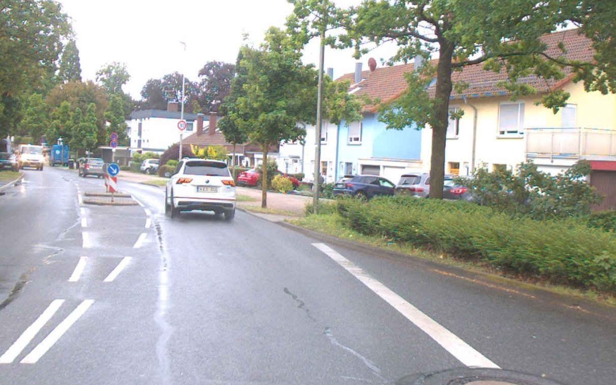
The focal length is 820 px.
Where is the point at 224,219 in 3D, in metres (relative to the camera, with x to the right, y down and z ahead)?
(-2.32, 0.73, 22.86)

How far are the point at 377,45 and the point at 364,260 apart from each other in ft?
30.9

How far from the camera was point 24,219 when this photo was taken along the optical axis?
21.4 metres

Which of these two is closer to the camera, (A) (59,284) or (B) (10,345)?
(B) (10,345)

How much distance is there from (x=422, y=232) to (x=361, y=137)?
121 ft

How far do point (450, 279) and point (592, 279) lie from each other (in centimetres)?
204

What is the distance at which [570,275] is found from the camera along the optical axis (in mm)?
10472

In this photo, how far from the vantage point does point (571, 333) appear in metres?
7.93

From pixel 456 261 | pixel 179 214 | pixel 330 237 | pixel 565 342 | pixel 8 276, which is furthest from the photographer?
pixel 179 214

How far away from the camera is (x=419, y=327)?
8.12m

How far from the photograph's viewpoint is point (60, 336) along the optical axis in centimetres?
729

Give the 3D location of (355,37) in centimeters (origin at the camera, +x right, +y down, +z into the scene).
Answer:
(124, -388, 2150)

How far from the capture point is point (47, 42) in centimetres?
2406

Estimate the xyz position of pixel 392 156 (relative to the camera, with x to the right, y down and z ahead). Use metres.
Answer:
(5.05, -2.06, 49.52)

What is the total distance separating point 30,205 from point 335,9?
41.8 feet

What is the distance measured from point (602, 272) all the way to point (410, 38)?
567 inches

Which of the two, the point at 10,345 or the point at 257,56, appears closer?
the point at 10,345

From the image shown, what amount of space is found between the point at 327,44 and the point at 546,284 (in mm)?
11170

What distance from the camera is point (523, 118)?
36.4 m

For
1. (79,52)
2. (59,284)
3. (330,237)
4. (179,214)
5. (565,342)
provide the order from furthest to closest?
(79,52) → (179,214) → (330,237) → (59,284) → (565,342)

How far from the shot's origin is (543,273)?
11.0m

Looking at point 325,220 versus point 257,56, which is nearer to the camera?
point 325,220

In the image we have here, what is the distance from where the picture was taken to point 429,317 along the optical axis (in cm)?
860
